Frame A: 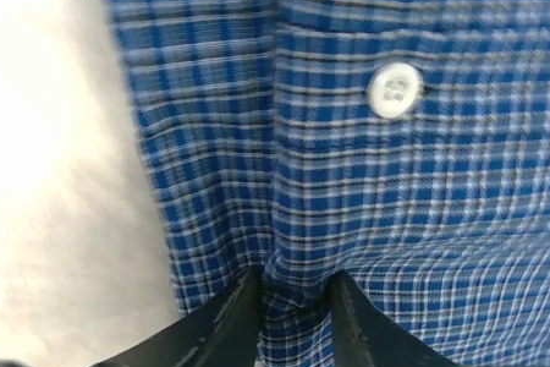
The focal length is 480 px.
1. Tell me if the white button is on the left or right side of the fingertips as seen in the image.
Right.
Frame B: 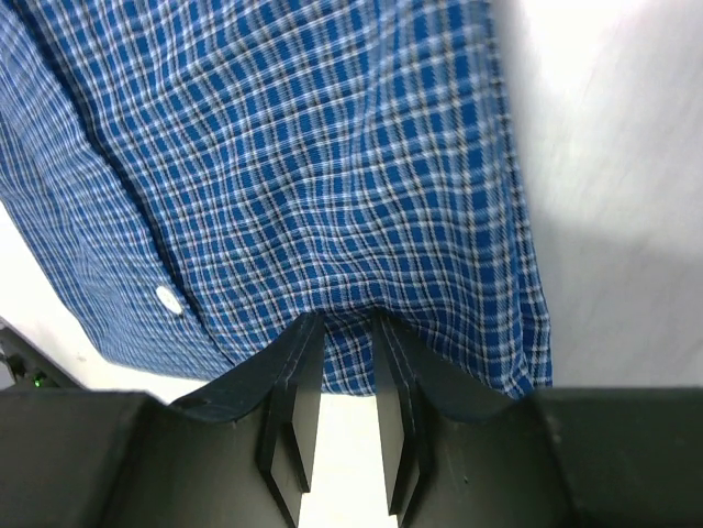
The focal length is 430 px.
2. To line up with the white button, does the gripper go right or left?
Left.
